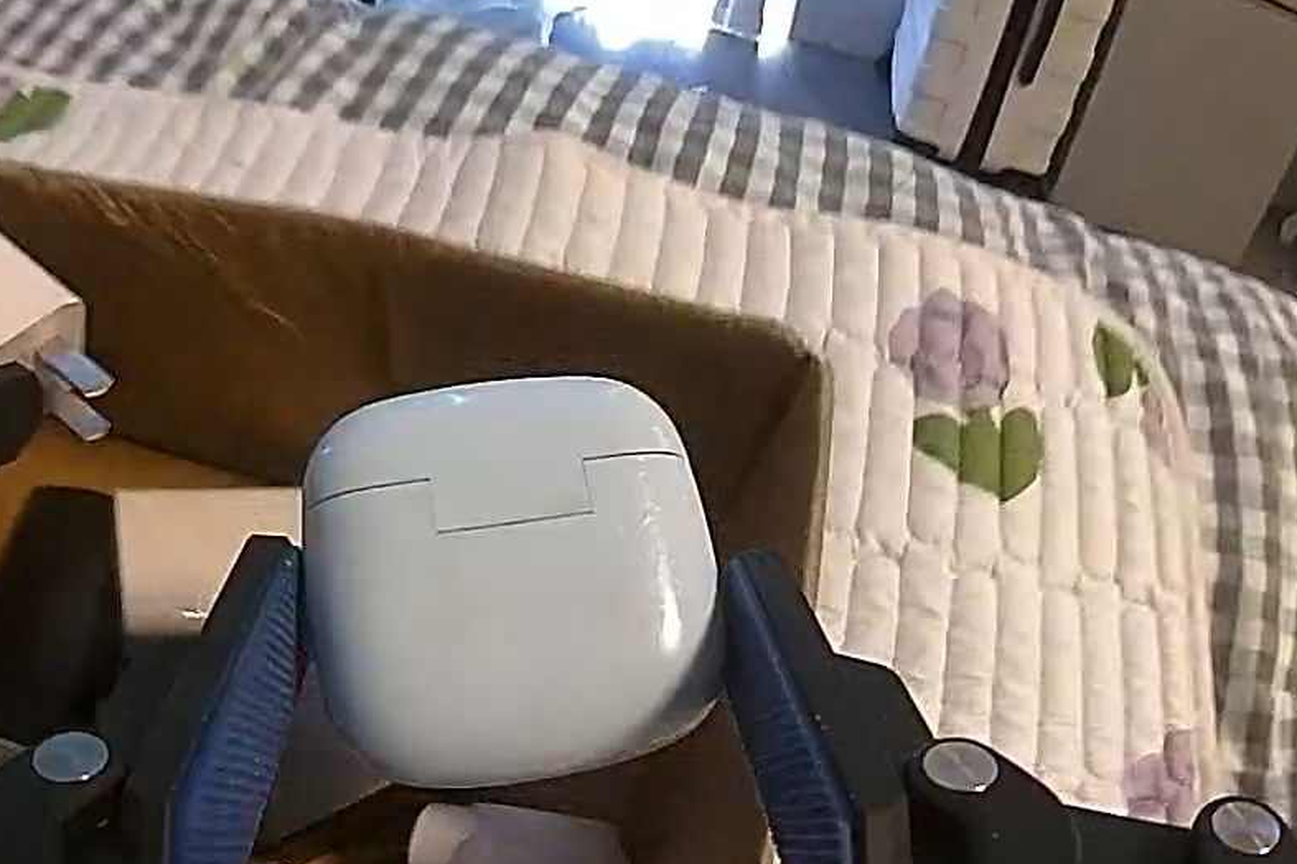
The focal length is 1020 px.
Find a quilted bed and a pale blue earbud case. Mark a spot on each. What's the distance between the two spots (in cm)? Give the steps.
Quilted bed: at (1096, 515), depth: about 27.3 cm
Pale blue earbud case: at (519, 581), depth: about 10.6 cm
Gap in the image plane: about 18.2 cm
Depth gap = 27.3 - 10.6 = 16.7 cm
Straight-line distance = sqrt(gap in the image plane^2 + depth gap^2) = sqrt(18.2^2 + 16.7^2) = 24.7 cm
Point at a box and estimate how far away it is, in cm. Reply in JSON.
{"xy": [454, 284], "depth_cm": 19.4}
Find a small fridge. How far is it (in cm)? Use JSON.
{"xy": [1245, 20], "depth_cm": 123.6}
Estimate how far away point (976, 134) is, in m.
1.527
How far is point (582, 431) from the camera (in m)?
0.116
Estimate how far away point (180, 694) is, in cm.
8.2
